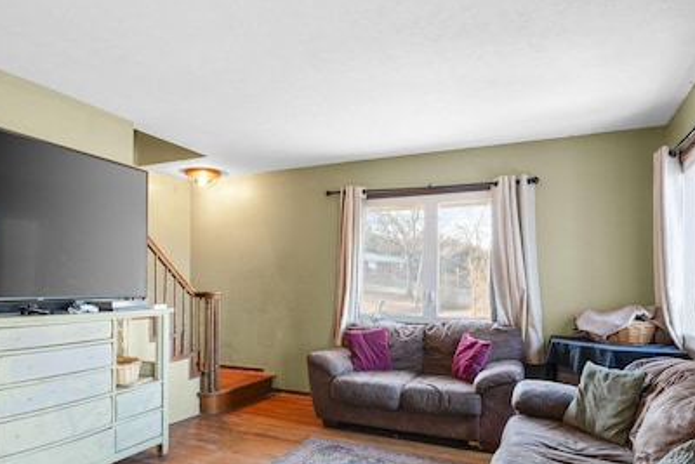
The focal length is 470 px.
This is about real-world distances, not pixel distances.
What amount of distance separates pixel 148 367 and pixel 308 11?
8.55ft

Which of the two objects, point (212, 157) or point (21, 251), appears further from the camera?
point (212, 157)

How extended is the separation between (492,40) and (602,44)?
60 cm

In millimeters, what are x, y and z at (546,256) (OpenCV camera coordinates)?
(1748, 242, 4313)

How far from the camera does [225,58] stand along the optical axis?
2.74 meters

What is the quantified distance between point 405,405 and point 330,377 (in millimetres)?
667

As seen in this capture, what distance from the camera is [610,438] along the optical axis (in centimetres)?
242

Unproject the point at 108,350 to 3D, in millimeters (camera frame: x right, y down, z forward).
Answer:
(-1513, 748, 2778)

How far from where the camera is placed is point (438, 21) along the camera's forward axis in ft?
8.09

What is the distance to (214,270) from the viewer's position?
5615 mm

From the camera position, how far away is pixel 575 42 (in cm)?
271

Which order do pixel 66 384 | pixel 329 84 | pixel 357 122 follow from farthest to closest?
pixel 357 122 > pixel 329 84 > pixel 66 384

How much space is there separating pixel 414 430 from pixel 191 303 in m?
2.32

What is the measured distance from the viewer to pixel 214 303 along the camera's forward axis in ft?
14.0

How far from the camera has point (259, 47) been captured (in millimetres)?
2637

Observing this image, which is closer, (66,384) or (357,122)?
(66,384)

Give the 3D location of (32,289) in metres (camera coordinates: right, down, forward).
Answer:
(-1.85, 0.34, 2.57)

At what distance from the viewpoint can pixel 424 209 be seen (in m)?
4.79

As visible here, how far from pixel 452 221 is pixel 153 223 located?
3235 mm

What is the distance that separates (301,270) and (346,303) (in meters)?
0.76

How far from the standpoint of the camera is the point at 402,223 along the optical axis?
489 cm

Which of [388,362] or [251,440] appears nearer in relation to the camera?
[251,440]

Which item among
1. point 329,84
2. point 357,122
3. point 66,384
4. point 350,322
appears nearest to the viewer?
point 66,384
